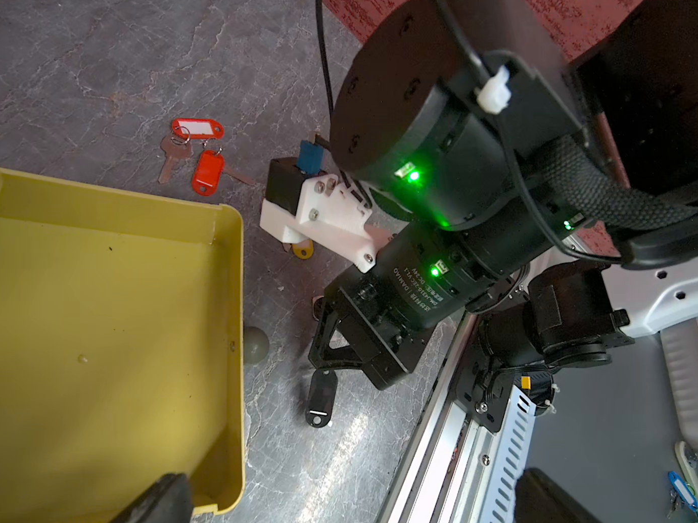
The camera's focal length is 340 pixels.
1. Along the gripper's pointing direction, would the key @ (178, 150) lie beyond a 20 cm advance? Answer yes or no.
Yes
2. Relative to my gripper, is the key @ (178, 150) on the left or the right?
Should be left.
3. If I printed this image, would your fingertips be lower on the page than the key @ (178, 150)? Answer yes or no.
Yes.
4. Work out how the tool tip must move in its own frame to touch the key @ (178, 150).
You'd move 16.5 cm to the left, 5.5 cm up and 28.7 cm forward.
